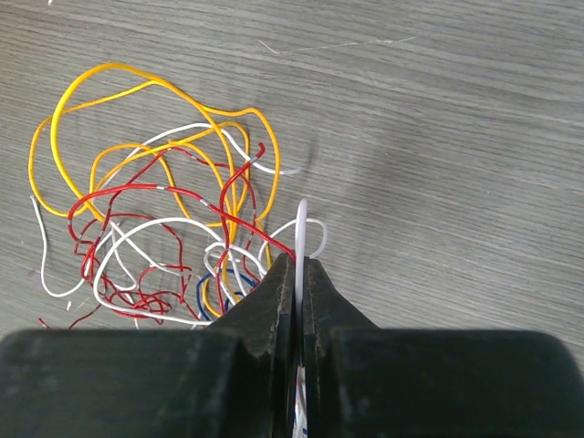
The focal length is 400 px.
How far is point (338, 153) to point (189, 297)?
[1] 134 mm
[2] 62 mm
1
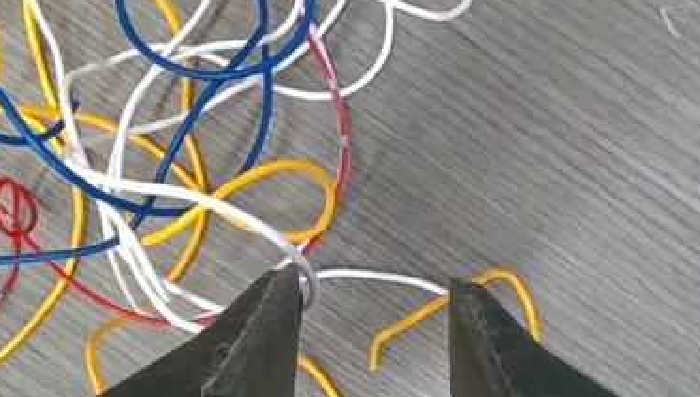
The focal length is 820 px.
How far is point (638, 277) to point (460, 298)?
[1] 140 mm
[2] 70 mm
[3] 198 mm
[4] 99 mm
4
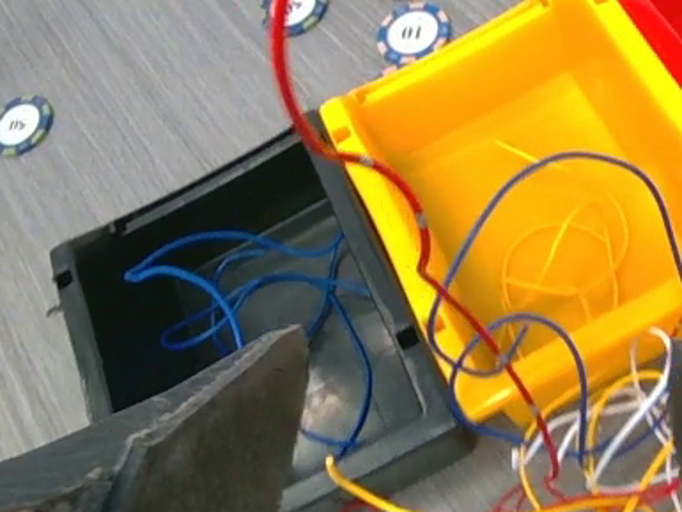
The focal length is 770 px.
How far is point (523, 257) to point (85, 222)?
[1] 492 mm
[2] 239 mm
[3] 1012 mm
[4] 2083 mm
2
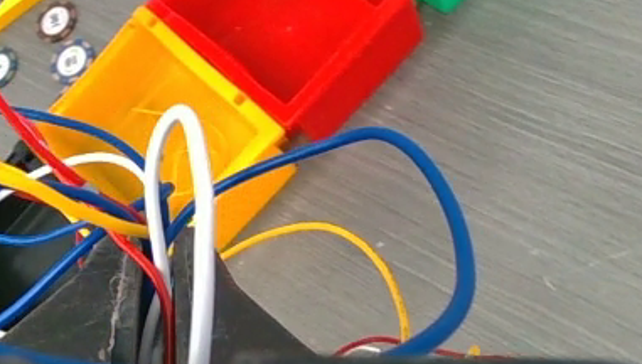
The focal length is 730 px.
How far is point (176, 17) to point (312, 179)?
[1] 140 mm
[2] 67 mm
1
